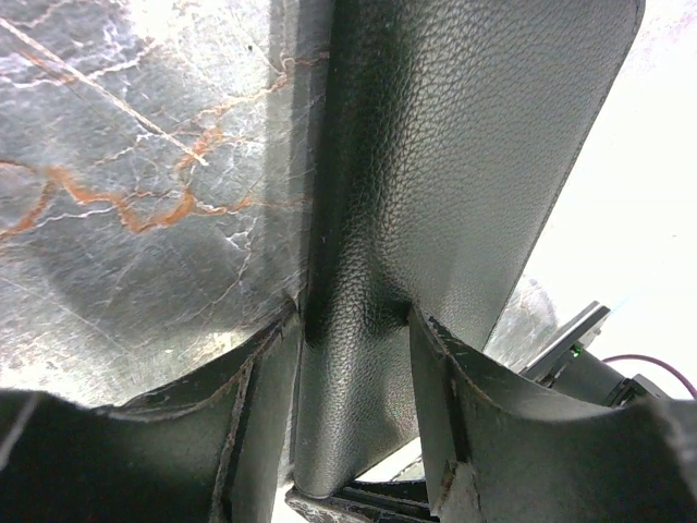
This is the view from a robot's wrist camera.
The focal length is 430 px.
Prompt: Give me the range from the camera to pixel [428, 473]. Tell me briefly.
Response: Roughly 11.0 centimeters from the viewpoint.

Prompt: What's the camera depth reading for the case at [457, 163]? Tell me briefly.
Response: 13.1 centimeters, roughly.

Prompt: depth of pixel [596, 384]
Tell me briefly.
Response: Around 45.1 centimeters.

Prompt: Please identify which of pixel [239, 400] and pixel [373, 489] is nearest the camera. Tell me briefly.
Response: Going with pixel [239, 400].

Prompt: Pixel [239, 400] and the case at [457, 163]: distance? Tell me briefly.
Response: Approximately 9.2 centimeters.

